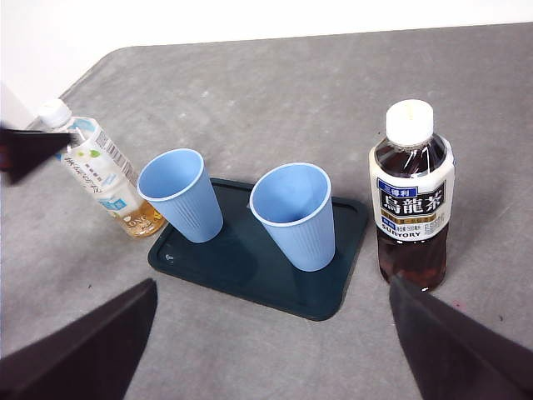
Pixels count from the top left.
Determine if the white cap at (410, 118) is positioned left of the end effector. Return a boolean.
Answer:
False
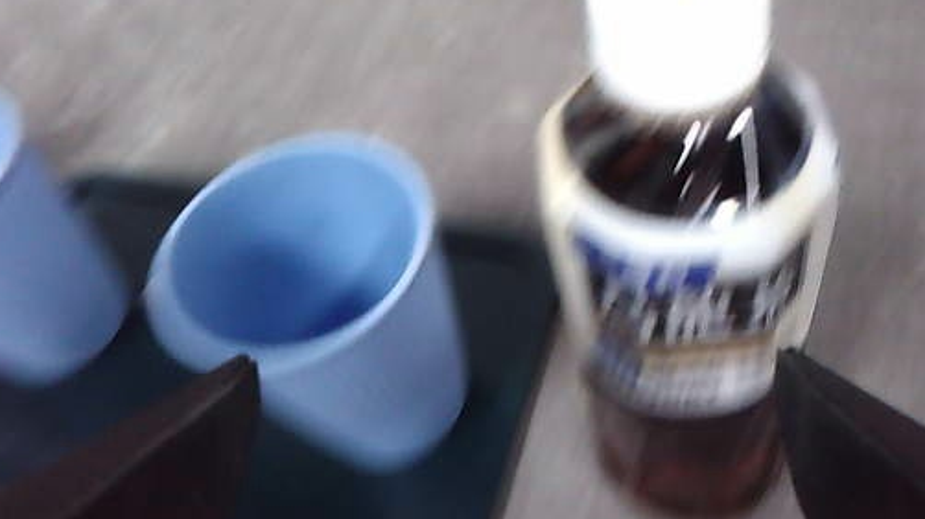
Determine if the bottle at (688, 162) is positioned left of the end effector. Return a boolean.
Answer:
False
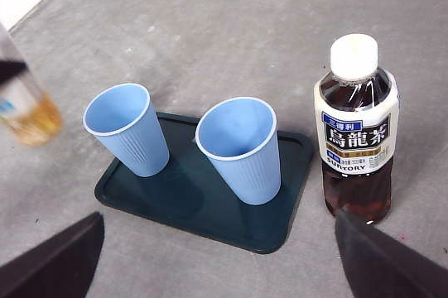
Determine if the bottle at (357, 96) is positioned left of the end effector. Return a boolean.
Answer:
False
